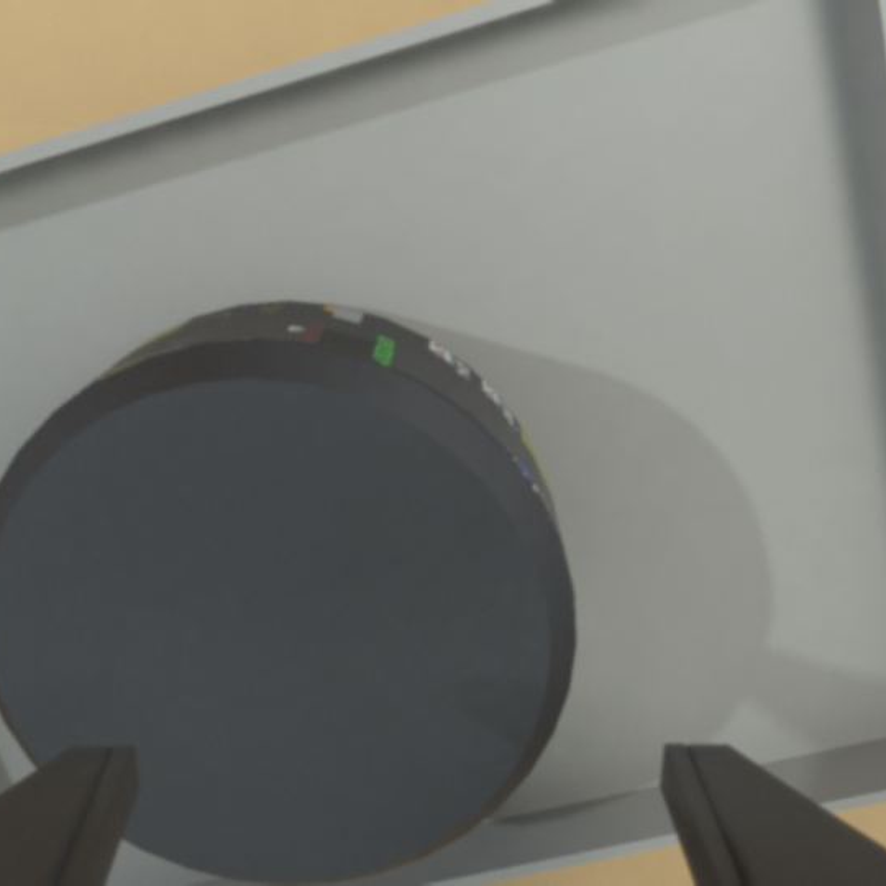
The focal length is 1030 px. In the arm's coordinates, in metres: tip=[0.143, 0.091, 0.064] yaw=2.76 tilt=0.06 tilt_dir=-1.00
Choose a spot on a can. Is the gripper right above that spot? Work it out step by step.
Can: at (283, 593)
Where the gripper would land: (413, 615)
Offset right in the image ~ -0.017 m
Offset up in the image ~ 0.003 m
Image right, in the arm's axes = (cos(yaw), sin(yaw)) = (cos(2.76), sin(2.76)) = (-0.928, 0.372)
Image up, in the arm's axes = (-sin(yaw), cos(yaw)) = (-0.372, -0.928)
Move = offset right * image right + offset up * image up = -0.017 * (-0.928, 0.372) + 0.003 * (-0.372, -0.928) = (0.015, -0.009) m
Goal = tip + move = (0.143, 0.091) + (0.015, -0.009) = (0.158, 0.082) m
Distance to move = sqrt(0.015**2 + (-0.009)**2) = 0.017 m
Lined up (within 0.02 m)? 0.017 < 0.02, so yes
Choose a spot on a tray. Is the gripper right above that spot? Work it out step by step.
Tray: at (583, 276)
Where the gripper would land: (413, 615)
Offset right in the image ~ 0.024 m
Offset up in the image ~ 0.040 m
Image right, in the arm's axes = (cos(yaw), sin(yaw)) = (cos(2.76), sin(2.76)) = (-0.928, 0.372)
Image up, in the arm's axes = (-sin(yaw), cos(yaw)) = (-0.372, -0.928)
Move = offset right * image right + offset up * image up = 0.024 * (-0.928, 0.372) + 0.040 * (-0.372, -0.928) = (-0.037, -0.028) m
Goal = tip + move = (0.143, 0.091) + (-0.037, -0.028) = (0.106, 0.063) m
Distance to move = sqrt((-0.037)**2 + (-0.028)**2) = 0.046 m
Lined up (within 0.02 m)? 0.046 >= 0.02, so no
